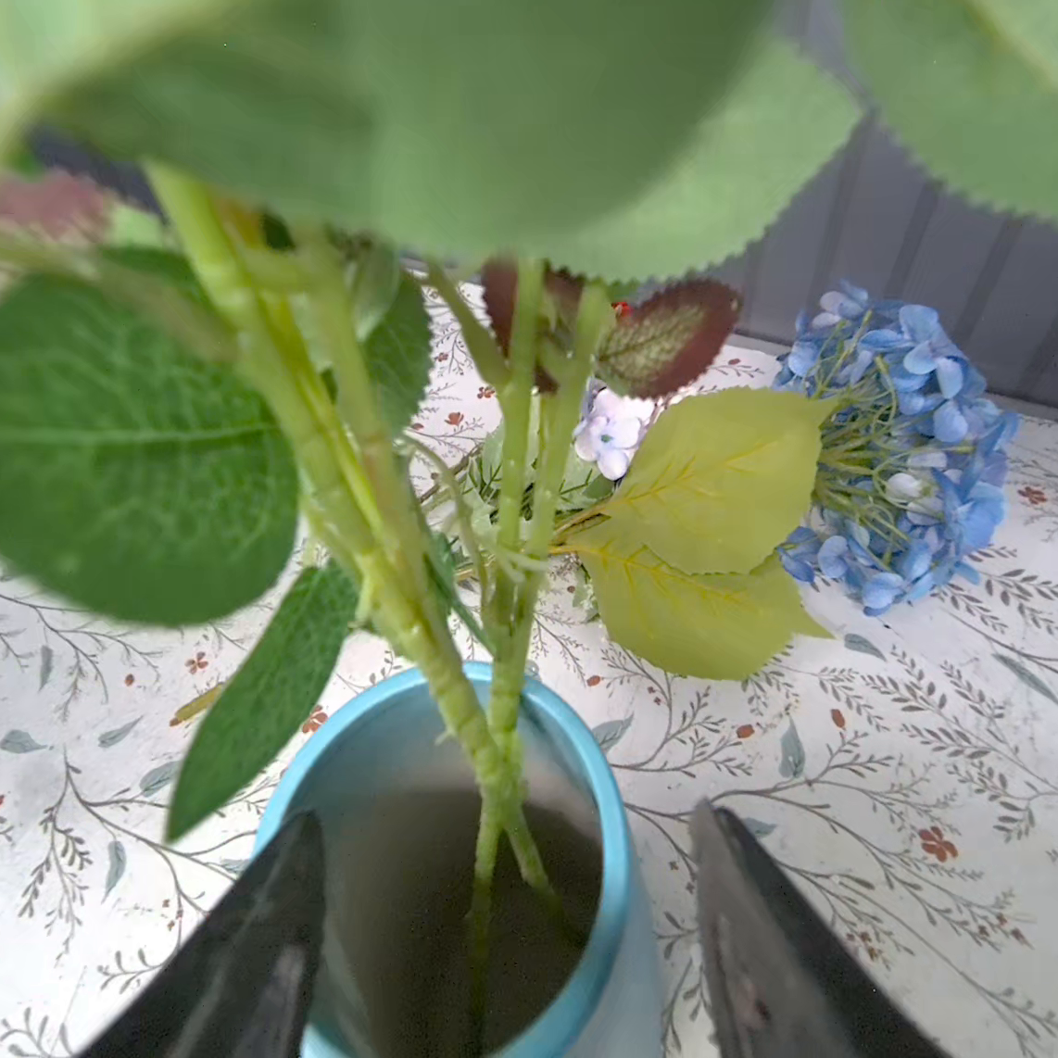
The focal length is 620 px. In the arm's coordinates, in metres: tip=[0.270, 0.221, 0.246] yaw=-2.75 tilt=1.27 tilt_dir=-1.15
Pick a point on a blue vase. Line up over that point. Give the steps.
Blue vase: at (377, 754)
Spot straight below the gripper: (561, 1055)
Offset right in the image ≈ -0.035 m
Offset up in the image ≈ 0.032 m
Image right, in the arm's axes = (cos(yaw), sin(yaw)) = (cos(-2.75), sin(-2.75)) = (-0.924, -0.382)
Image up, in the arm's axes = (-sin(yaw), cos(yaw)) = (0.382, -0.924)
Move = offset right × image right + offset up × image up = -0.035 × (-0.924, -0.382) + 0.032 × (0.382, -0.924) = (0.045, -0.016) m
Target = tip + move = (0.270, 0.221) + (0.045, -0.016) = (0.315, 0.205) m
Distance to move = √(0.045² + (-0.016)²) = 0.048 m
Lined up before the move (within 0.02 m)? 0.048 ≥ 0.02, so no
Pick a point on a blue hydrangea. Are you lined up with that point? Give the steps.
Blue hydrangea: at (909, 492)
Spot straight below the gripper: (561, 1055)
Offset right in the image ≈ 0.216 m
Offset up in the image ≈ 0.222 m
Image right, in the arm's axes = (cos(yaw), sin(yaw)) = (cos(-2.75), sin(-2.75)) = (-0.924, -0.382)
Image up, in the arm's axes = (-sin(yaw), cos(yaw)) = (0.382, -0.924)
Move = offset right × image right + offset up × image up = 0.216 × (-0.924, -0.382) + 0.222 × (0.382, -0.924) = (-0.115, -0.288) m
Target = tip + move = (0.270, 0.221) + (-0.115, -0.288) = (0.155, -0.067) m
Distance to move = √((-0.115)² + (-0.288)²) = 0.310 m
Lined up (within 0.02 m)? 0.310 ≥ 0.02, so no
